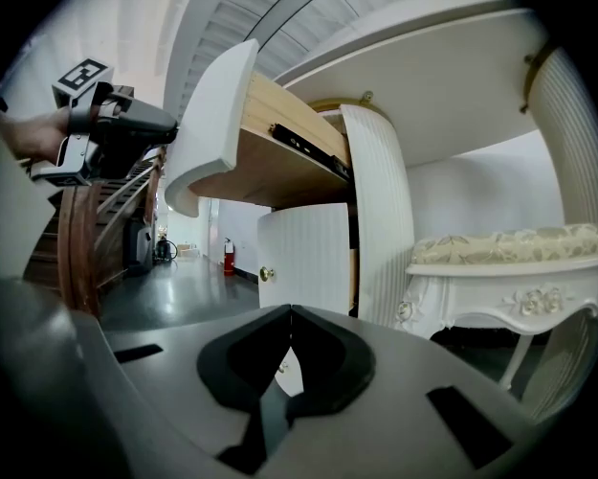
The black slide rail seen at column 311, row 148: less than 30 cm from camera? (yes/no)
Yes
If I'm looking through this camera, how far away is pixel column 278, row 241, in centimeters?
About 24.8 cm
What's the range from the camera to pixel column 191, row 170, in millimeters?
About 99 mm
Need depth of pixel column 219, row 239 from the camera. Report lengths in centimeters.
About 252.1 cm
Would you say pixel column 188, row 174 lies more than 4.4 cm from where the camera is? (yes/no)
Yes
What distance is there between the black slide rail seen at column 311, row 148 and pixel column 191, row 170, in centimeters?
About 14.4 cm
